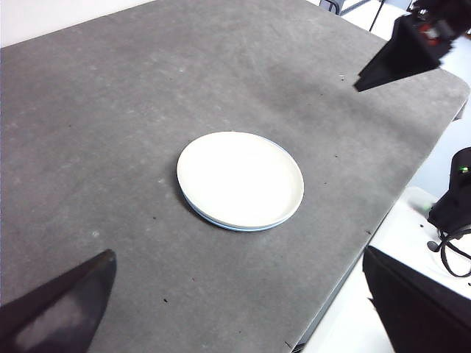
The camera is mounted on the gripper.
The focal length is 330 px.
(1) how much further forward from the fingertips to the white plate at x=239, y=179
Use millimetres. Number only.
Solution: 405
(2) how much left or right till im lined up with the white plate at x=239, y=179
Use millimetres.
Solution: 4 to the left
